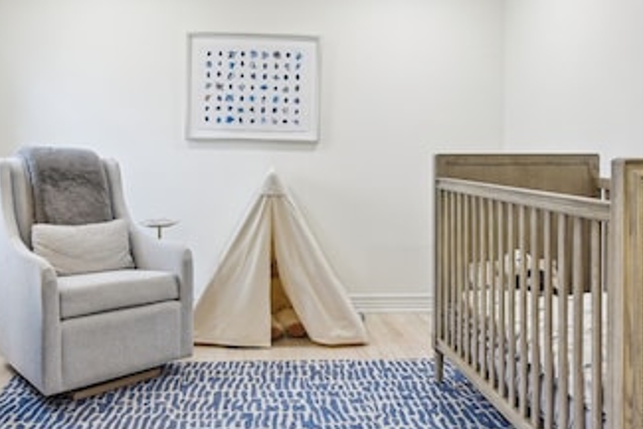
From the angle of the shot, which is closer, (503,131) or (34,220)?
(34,220)

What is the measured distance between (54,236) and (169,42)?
152cm

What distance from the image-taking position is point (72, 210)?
8.90 feet

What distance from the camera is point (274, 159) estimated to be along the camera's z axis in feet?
12.0

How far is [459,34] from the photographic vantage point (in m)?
3.76

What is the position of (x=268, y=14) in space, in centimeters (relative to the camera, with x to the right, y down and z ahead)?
(-35, -128, 355)

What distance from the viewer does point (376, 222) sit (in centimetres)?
383

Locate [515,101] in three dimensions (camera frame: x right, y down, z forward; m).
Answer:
(1.19, -0.72, 3.70)

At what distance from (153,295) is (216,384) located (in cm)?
48

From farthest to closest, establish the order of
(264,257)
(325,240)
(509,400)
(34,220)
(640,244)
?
(325,240)
(264,257)
(34,220)
(509,400)
(640,244)

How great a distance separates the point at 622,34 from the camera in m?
2.65

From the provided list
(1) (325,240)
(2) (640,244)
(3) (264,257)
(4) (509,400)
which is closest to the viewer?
(2) (640,244)

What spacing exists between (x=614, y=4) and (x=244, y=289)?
2.27 meters

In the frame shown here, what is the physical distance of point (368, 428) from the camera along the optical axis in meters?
2.30

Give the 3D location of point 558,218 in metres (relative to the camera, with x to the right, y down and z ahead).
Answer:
(0.64, 0.00, 1.68)

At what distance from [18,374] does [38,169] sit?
0.93 meters

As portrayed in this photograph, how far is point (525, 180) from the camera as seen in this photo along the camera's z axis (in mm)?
2659

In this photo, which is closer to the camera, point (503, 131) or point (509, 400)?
point (509, 400)

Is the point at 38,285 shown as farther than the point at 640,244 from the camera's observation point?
Yes

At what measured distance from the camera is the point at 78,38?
3395 mm

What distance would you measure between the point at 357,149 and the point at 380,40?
721 mm

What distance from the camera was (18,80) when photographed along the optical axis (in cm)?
338

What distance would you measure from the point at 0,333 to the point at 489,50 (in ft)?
10.7
